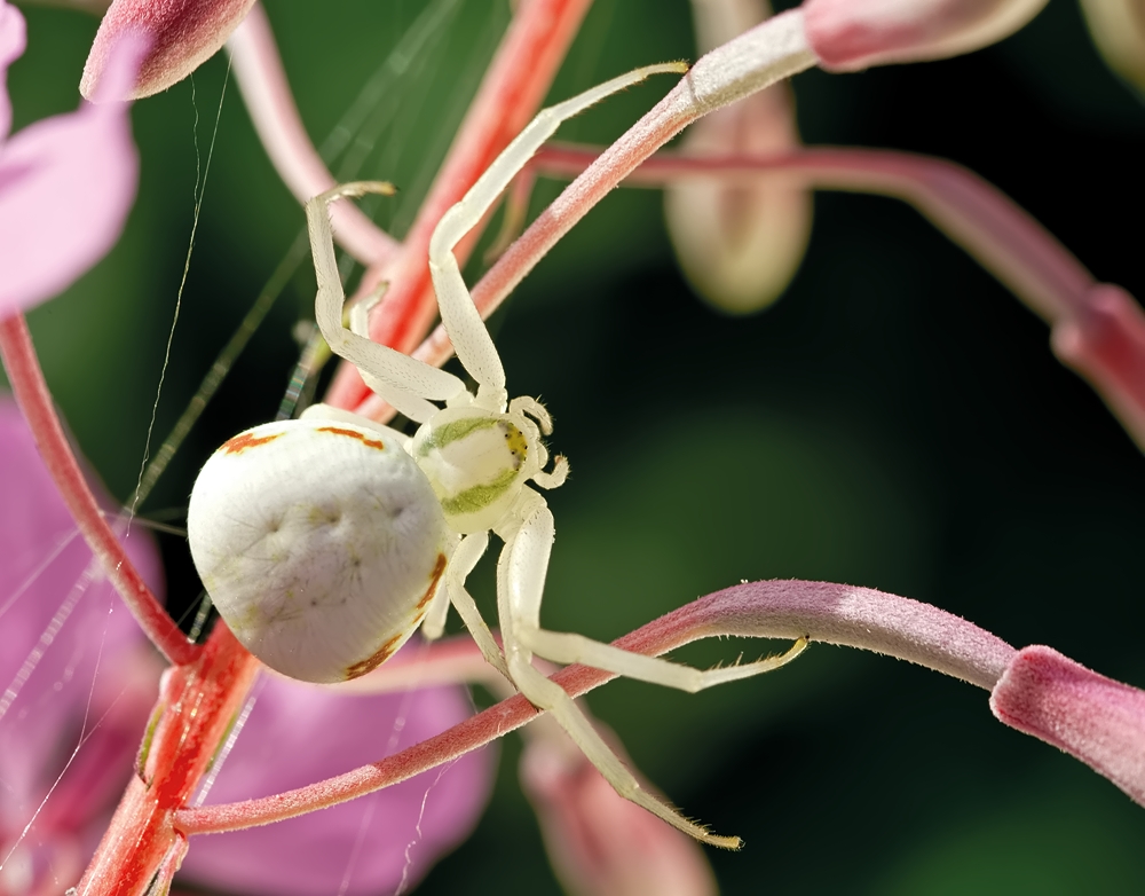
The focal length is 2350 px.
Determine whether pixel 5,482 or pixel 790,40 is closer to the camera.
Pixel 790,40 is the nearer one.
Next, the distance between the pink hairy stem located at 662,637 and the white crab spider located at 411,505.
I get 8 millimeters.
Say the depth of the white crab spider.
It's about 67 millimeters away.
What is the distance between the camera and the pink hairy stem located at 662,637?
Roughly 64 millimeters.
Tell me how far into the scene pixel 973,645 sits, measured from the camera.
Somewhere near 60 millimeters.
How far from the camera would you say pixel 253,457 is?
The depth is 65 millimeters.
